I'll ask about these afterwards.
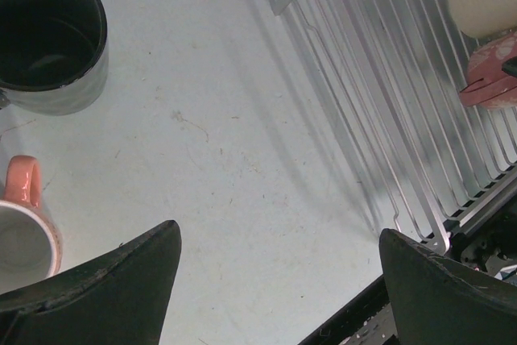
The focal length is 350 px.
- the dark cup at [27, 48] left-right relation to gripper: Left.
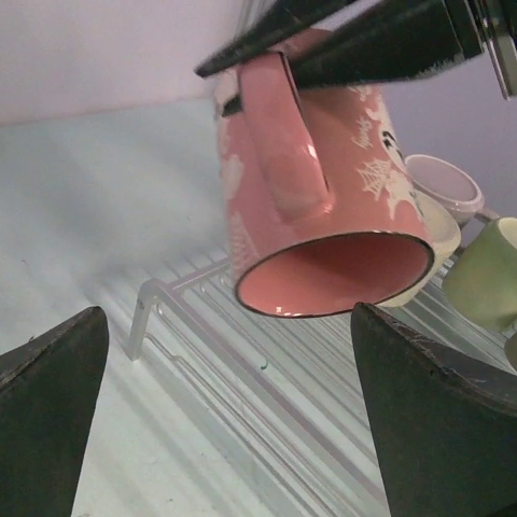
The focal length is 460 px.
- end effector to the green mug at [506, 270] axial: 18 cm.
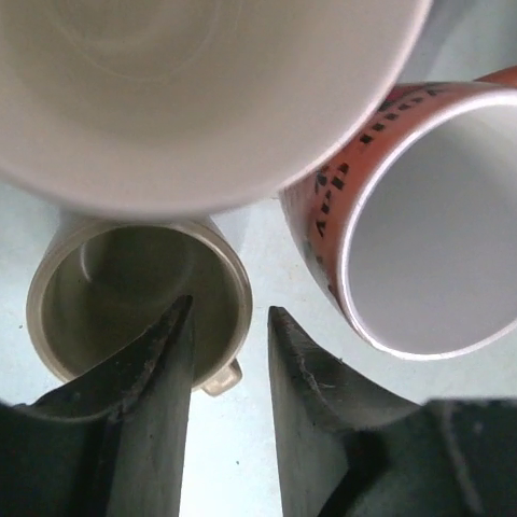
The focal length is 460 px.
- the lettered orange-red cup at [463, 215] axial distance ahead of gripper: 2 cm.
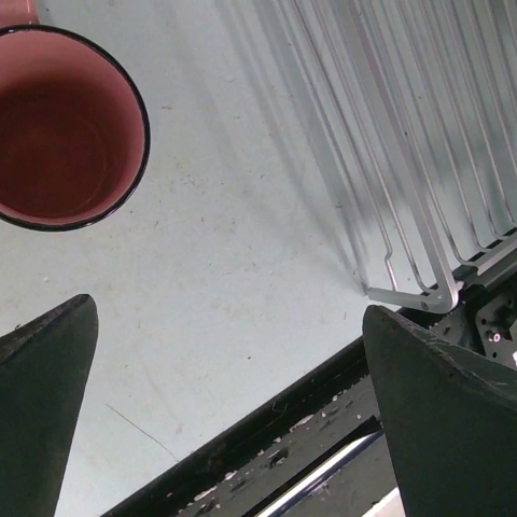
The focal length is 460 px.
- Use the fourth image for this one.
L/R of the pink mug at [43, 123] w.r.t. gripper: Left.
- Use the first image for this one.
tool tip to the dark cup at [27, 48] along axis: 18 cm.
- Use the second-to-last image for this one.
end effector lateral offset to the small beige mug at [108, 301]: 5 cm to the left.
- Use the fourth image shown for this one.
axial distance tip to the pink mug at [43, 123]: 18 cm.
